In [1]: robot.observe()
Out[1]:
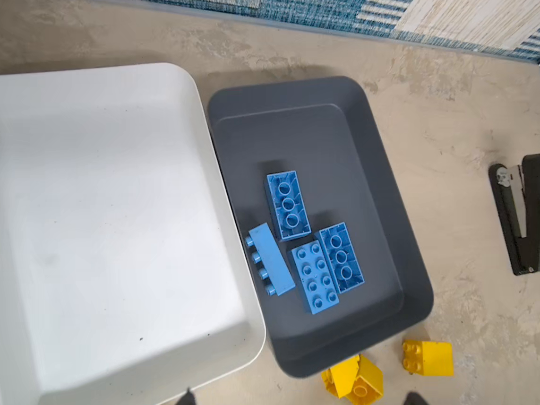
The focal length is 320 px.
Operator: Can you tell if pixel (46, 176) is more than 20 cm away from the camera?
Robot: yep
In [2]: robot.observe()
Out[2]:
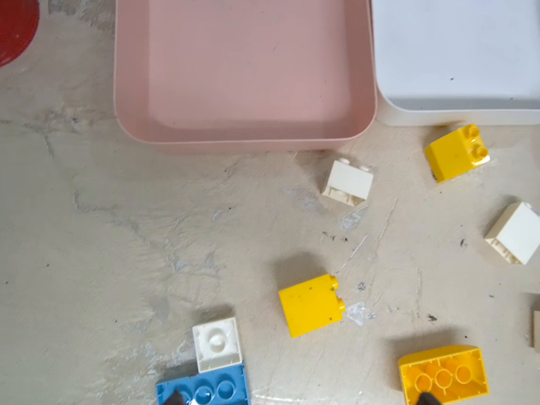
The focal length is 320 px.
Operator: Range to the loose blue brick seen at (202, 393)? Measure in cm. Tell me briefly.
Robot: The loose blue brick seen at (202, 393) sits about 23.0 cm away.
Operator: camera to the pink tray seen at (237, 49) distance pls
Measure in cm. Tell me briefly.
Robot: The camera is 28.2 cm from the pink tray seen at (237, 49).
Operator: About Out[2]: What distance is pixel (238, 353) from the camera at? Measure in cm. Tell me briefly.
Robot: Pixel (238, 353) sits about 22.9 cm away.
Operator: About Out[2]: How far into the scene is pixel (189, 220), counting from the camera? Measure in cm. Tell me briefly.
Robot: Looks like 26.0 cm.
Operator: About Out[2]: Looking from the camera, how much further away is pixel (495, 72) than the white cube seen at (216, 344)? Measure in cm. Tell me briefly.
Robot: 4.4 cm farther.
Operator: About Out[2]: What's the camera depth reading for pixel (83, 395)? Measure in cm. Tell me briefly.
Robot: The depth is 23.9 cm.
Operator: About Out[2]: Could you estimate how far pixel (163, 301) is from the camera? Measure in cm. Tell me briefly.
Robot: Its depth is about 24.9 cm.
